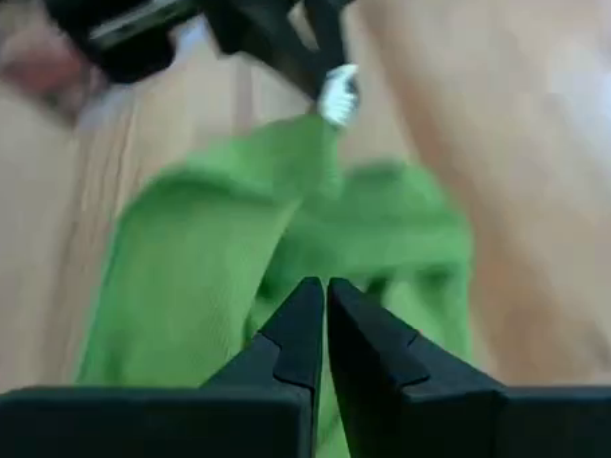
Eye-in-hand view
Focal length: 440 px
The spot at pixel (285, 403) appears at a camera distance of 1.4 in.
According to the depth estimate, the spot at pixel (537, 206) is 9.2 in from the camera.
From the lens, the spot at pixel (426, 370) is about 2.5 in away.
